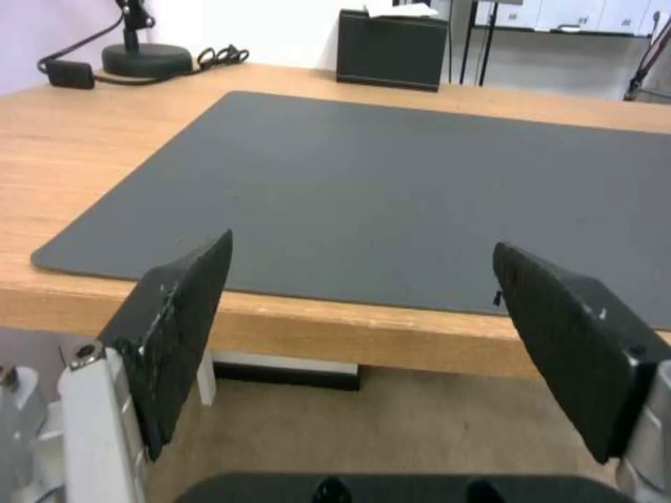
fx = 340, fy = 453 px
The point at 538,138 has a depth from the camera of four hundred seventy millimetres.
From the camera's viewpoint, the farther of the black tissue box @ 391,47 and the dark grey mat @ 420,181 is the black tissue box.
Between the point at 170,365 and the point at 568,228, the greater distance from the camera belongs to the point at 568,228.
Measured from the camera, the closer of the point at 557,68 and the point at 140,38 is the point at 140,38.
The 3D distance between the black tissue box @ 391,47 and the point at 557,68 comes to three thousand thirty-two millimetres.
